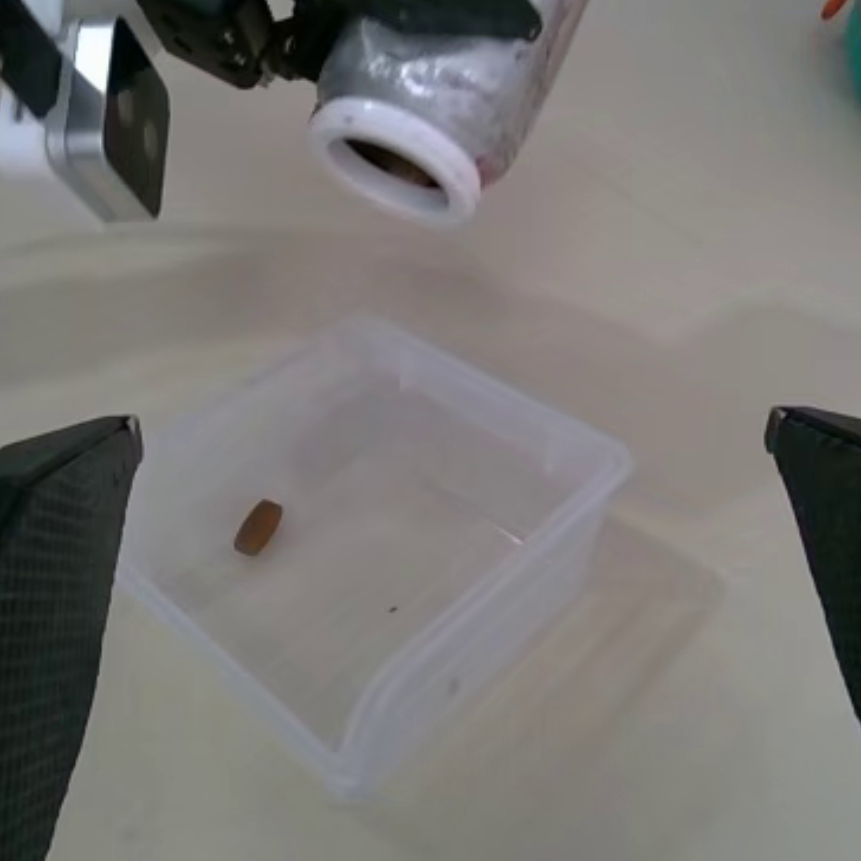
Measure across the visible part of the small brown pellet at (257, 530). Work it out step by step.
Real size ~ 1.7 cm
Edge pixels: (241, 554), (276, 503)
Size in the image = sqrt((276 - 241)**2 + (554 - 503)**2) = 62 px
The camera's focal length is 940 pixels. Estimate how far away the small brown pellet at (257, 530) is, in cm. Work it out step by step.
Distance = focal length * real size / size in the image = 940 * 1.7 / 62 = 25.8 cm
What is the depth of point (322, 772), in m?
0.213
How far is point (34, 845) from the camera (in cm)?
7.2
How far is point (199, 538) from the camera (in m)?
0.272
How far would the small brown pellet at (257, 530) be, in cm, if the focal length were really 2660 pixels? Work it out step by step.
Distance = focal length * real size / size in the image = 2660 * 1.7 / 62 = 72.9 cm
